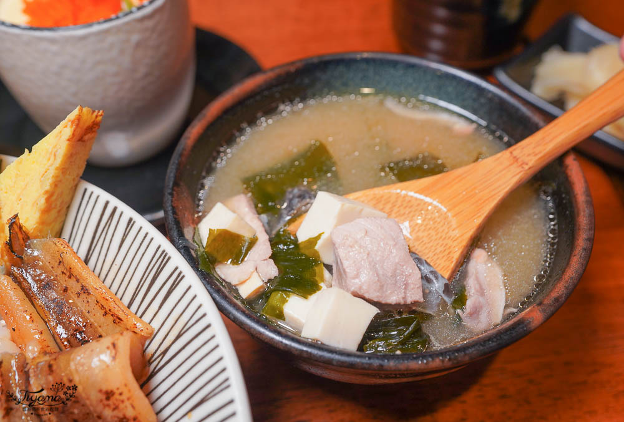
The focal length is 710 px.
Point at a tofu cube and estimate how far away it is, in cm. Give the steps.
Pixel: (331, 219)
Endpoints: (299, 241), (360, 202)
Span in the image = sqrt((360 - 299)^2 + (241 - 202)^2) = 72 px
Physical span ≈ 2.1 cm
Distance = focal length * physical span / span in the image = 710 * 2.1 / 72 = 20.7 cm
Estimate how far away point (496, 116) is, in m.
0.24
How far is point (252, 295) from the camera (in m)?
0.20
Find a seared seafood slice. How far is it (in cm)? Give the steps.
Pixel: (72, 295)
Endpoints: (24, 255), (143, 340)
Span in the image = sqrt((143 - 24)^2 + (340 - 255)^2) = 146 px
Physical span ≈ 3.7 cm
Distance = focal length * physical span / span in the image = 710 * 3.7 / 146 = 18.0 cm
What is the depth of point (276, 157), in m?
0.24
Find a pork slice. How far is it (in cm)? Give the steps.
Pixel: (375, 262)
Endpoints: (339, 225), (414, 302)
Span in the image = sqrt((414 - 339)^2 + (302 - 225)^2) = 107 px
Physical span ≈ 2.9 cm
Distance = focal length * physical span / span in the image = 710 * 2.9 / 107 = 19.2 cm
